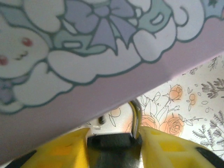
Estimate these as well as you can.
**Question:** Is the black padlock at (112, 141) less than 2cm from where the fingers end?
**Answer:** Yes.

